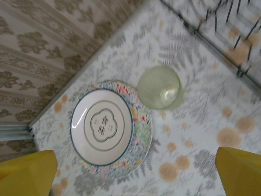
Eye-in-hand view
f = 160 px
TCP approach distance the floral plate at 142,129	24.3 cm
hand lateral shift for the floral plate at 142,129	Right by 2.3 cm
